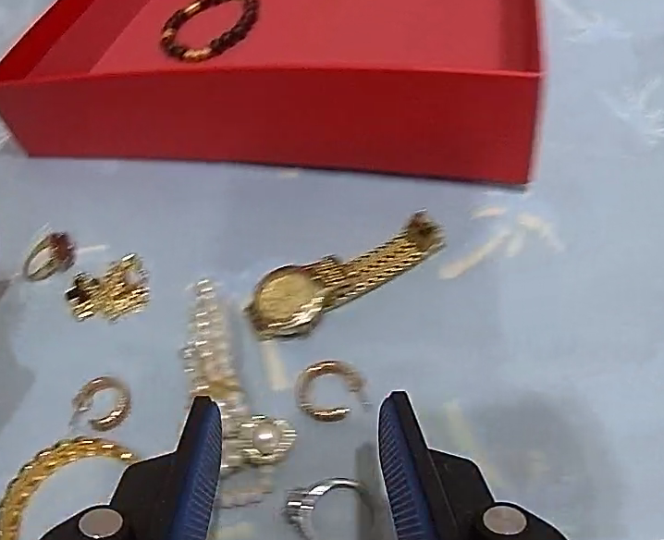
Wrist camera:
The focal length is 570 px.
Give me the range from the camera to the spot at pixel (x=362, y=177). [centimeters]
approximately 22 cm
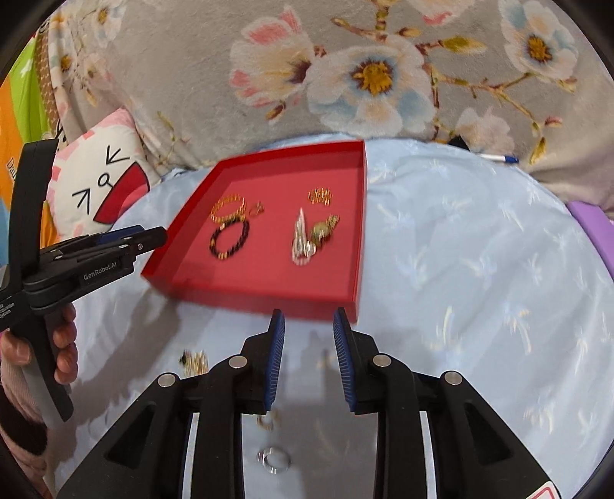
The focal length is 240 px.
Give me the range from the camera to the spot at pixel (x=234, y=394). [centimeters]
approximately 6 cm
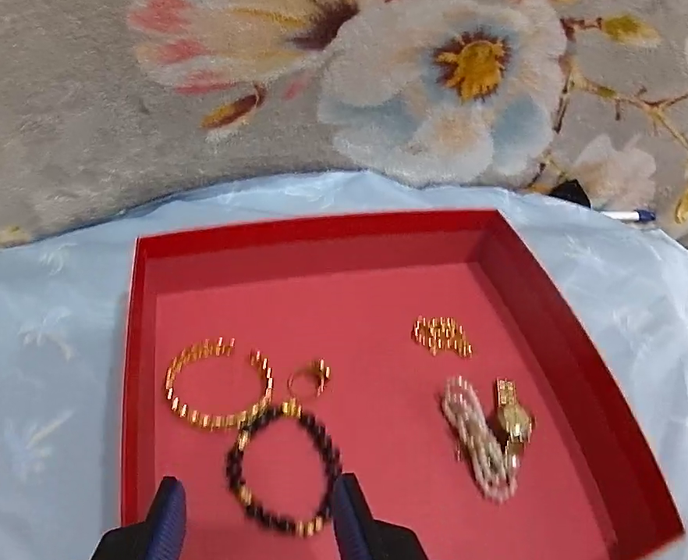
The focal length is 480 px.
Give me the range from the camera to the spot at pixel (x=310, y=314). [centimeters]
approximately 30 cm
